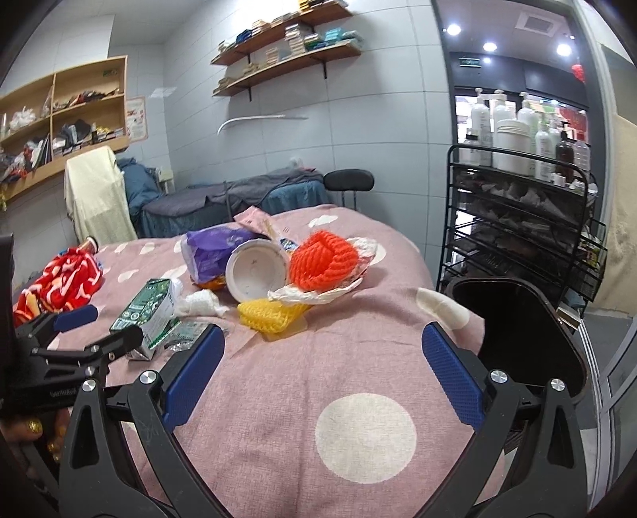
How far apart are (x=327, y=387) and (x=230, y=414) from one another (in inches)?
2.99

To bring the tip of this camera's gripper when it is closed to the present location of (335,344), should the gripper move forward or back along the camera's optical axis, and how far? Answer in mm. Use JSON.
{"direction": "forward", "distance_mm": 81}

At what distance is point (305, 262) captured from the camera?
0.930 feet

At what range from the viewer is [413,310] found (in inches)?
8.99

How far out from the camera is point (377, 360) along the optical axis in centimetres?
18.8

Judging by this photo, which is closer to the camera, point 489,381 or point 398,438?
point 489,381

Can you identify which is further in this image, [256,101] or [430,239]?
[256,101]

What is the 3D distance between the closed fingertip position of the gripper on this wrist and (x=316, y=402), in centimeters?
6.9

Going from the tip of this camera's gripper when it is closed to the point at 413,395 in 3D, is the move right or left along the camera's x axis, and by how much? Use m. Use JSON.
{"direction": "right", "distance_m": 0.066}

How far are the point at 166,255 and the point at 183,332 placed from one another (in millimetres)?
432

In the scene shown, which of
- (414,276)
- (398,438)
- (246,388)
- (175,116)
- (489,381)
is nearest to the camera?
(489,381)

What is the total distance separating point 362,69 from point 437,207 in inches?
36.11

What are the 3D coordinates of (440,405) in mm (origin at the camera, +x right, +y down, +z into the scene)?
(87, 109, 142)

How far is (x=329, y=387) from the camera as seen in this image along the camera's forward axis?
0.536ft

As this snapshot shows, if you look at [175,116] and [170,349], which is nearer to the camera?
[170,349]

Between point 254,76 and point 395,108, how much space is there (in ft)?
3.241

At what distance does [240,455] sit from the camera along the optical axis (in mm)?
113

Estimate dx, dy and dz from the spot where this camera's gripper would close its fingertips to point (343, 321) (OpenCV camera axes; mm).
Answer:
(20, 29, 116)

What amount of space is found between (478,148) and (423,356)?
2.113 ft

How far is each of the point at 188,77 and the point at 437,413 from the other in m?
3.032

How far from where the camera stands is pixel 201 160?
216.3cm

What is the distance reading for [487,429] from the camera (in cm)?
4.2

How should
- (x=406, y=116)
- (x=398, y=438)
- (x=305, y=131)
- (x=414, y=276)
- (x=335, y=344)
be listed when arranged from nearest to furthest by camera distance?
(x=398, y=438) → (x=335, y=344) → (x=414, y=276) → (x=406, y=116) → (x=305, y=131)

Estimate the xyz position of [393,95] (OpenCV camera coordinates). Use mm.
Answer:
(387, -891, 1097)

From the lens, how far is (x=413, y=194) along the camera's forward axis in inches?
51.10

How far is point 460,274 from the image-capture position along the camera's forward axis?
76.8 cm

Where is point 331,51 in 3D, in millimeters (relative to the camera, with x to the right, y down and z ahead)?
(48, -1155, 1017)
